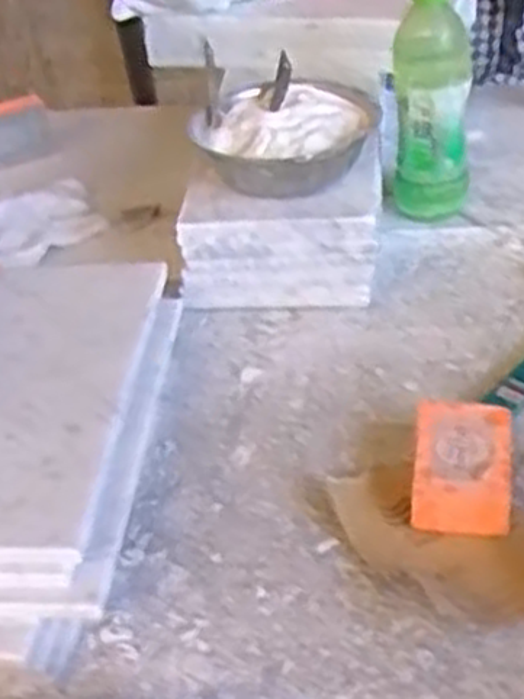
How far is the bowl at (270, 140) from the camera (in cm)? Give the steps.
Endpoints: (187, 126), (376, 126)
Physical span ≈ 15.2 cm
Apparent span = 376 - 187 = 189 px
Focal length ≈ 1080 px
Distance = focal length * physical span / apparent span = 1080 * 15.2 / 189 = 86.9 cm
